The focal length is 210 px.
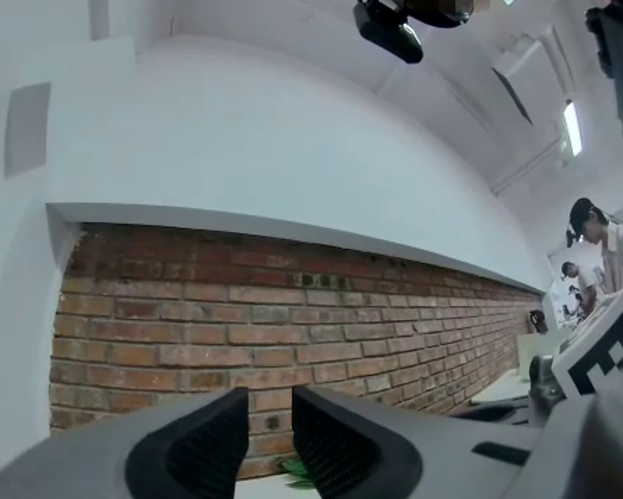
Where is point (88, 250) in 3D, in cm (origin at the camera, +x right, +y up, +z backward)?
(-61.2, 2.4, -39.4)

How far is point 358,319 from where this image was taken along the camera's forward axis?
2.321 ft

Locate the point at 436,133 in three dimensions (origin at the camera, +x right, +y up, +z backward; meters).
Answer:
(1.510, 1.401, -2.317)

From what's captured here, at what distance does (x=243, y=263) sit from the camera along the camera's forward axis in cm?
60.6

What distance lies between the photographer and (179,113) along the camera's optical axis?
57.4 centimetres

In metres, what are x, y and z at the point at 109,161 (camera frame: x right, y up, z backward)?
(-0.510, 0.262, -0.392)

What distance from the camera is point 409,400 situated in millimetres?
650

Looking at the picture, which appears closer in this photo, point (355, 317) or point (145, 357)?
point (145, 357)

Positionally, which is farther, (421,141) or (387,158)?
(421,141)

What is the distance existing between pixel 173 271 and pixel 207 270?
9.4 cm

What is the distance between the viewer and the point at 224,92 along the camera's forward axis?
737 mm

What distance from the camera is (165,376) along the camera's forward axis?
0.359m

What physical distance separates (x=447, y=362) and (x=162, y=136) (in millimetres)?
1418

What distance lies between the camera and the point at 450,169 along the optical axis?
5.600 ft

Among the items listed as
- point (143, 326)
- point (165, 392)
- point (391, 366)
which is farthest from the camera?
point (391, 366)

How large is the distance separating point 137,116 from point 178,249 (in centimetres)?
47.4

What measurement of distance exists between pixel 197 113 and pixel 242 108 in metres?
0.183

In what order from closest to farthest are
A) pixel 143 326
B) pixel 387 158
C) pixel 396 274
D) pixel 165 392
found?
1. pixel 165 392
2. pixel 143 326
3. pixel 396 274
4. pixel 387 158

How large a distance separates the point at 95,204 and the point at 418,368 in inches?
46.50

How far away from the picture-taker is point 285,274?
0.656 m

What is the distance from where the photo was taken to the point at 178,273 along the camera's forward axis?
1.631ft

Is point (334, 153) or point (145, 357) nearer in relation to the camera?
point (145, 357)

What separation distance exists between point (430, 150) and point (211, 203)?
73.19 inches
